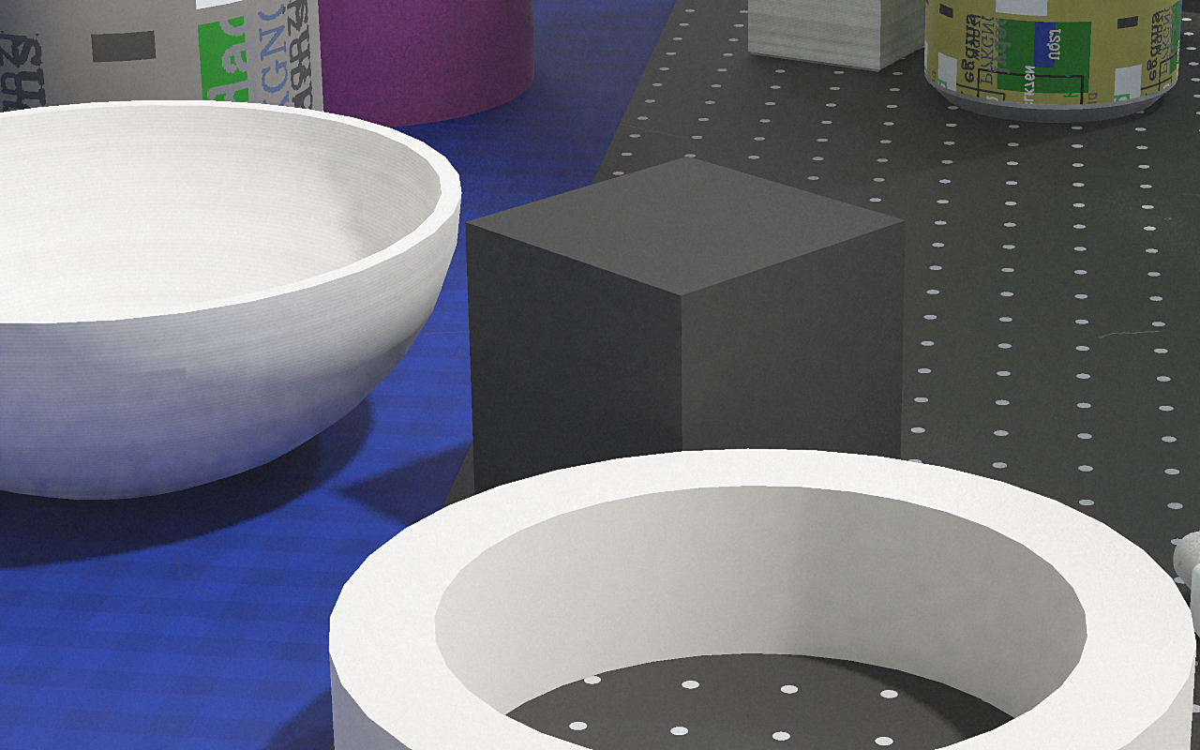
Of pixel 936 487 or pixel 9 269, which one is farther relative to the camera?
pixel 9 269

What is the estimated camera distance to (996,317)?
1.696 ft

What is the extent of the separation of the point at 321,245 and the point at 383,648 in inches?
6.32

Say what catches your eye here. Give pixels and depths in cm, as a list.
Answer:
- cube (682,322): 40.1 cm

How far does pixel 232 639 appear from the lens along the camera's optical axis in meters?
0.408

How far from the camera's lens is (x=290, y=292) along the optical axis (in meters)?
0.420

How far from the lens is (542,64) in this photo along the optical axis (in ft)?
2.215

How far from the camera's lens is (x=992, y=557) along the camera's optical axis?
378 mm

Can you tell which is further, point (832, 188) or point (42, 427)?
point (832, 188)

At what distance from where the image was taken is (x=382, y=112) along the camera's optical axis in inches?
24.78

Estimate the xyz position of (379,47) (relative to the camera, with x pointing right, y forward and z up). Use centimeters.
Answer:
(-4.5, 62.5, 6.7)

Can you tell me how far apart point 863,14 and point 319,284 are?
0.263 m

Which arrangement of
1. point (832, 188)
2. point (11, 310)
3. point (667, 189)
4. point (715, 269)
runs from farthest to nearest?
point (832, 188) > point (11, 310) > point (667, 189) > point (715, 269)

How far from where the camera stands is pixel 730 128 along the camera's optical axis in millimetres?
624

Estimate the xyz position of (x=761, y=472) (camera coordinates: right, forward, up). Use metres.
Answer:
(0.021, 0.395, -0.013)

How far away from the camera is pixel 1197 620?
0.400 metres

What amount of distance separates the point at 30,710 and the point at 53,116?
5.73 inches

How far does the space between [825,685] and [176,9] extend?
199mm
